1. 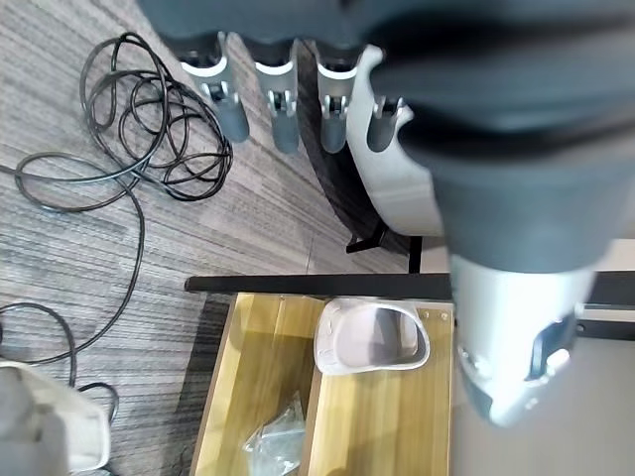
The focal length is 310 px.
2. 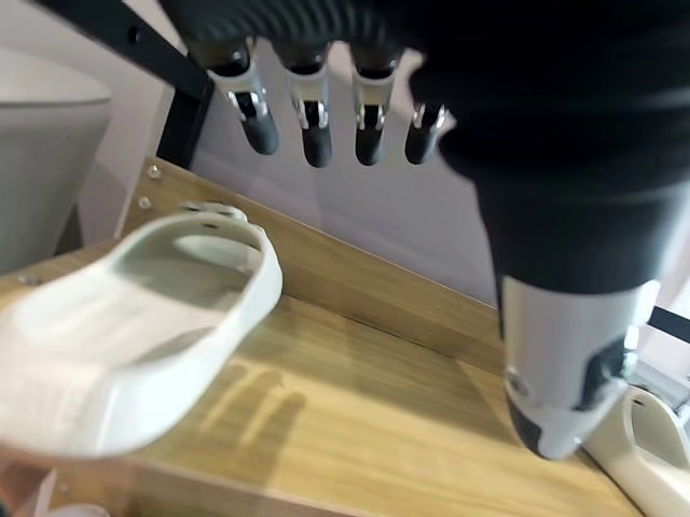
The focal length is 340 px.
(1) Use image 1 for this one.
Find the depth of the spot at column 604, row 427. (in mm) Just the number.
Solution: 381
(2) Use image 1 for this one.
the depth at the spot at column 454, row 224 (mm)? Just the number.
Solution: 77
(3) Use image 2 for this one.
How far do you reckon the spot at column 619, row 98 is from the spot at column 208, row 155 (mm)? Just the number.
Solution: 386
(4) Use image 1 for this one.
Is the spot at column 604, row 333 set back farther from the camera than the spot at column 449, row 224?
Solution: yep
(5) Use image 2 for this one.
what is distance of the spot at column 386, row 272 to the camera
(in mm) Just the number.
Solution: 404
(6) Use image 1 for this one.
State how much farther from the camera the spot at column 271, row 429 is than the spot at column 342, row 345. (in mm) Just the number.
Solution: 145
